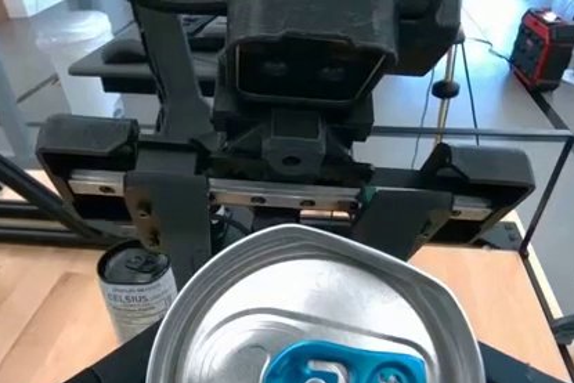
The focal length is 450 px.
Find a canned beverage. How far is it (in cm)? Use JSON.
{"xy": [317, 372], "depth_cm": 7.0}
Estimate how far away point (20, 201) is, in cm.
64.7
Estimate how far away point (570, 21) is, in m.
2.759
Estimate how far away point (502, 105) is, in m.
2.775
